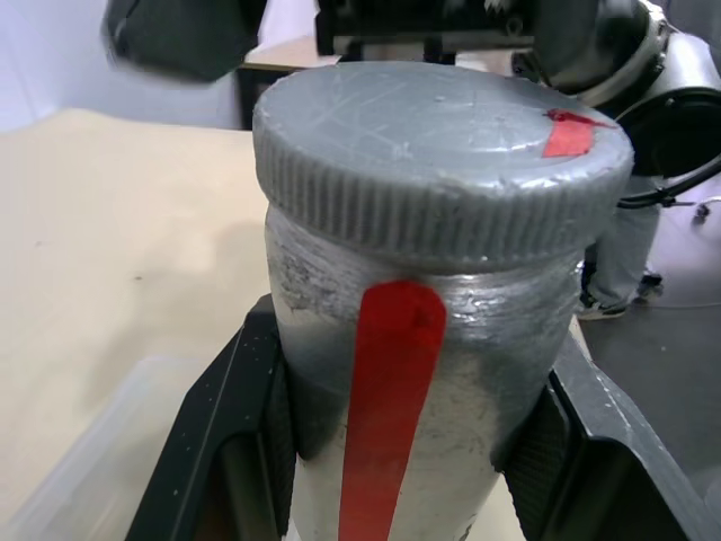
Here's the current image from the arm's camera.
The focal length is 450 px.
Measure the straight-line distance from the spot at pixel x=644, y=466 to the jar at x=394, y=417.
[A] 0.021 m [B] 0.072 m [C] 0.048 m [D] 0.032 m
[D]
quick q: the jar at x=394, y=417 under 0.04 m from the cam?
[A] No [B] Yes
[A]
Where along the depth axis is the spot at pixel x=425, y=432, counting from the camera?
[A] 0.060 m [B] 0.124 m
[A]
